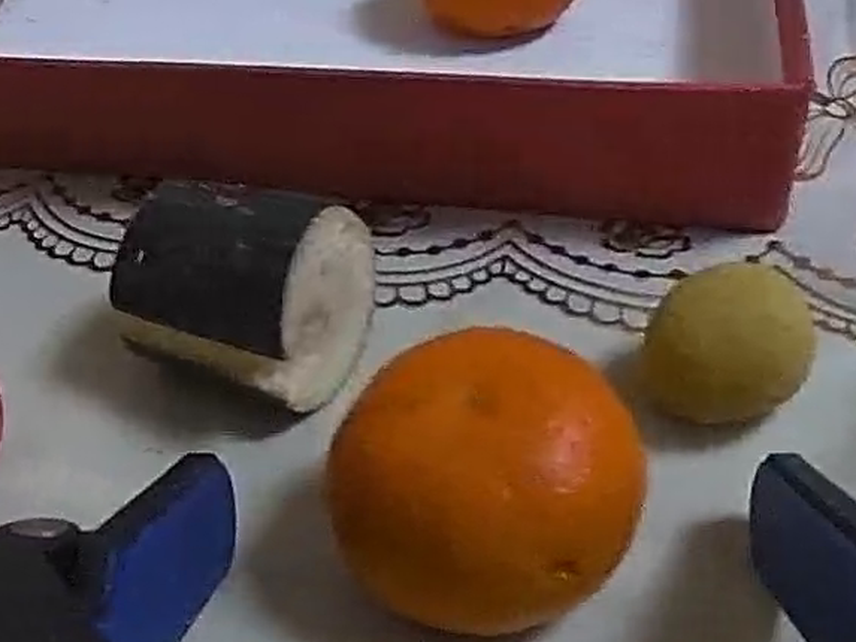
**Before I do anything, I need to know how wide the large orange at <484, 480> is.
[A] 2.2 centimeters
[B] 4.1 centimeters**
[B]

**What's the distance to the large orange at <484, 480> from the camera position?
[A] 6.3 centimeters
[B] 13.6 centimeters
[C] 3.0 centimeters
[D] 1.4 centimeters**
[B]

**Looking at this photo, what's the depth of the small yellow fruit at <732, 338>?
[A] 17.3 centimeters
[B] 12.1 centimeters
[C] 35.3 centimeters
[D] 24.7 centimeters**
[A]

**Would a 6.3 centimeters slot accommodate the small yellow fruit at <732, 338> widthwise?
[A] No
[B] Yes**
[B]

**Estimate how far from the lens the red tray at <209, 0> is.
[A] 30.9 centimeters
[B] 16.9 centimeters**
[A]

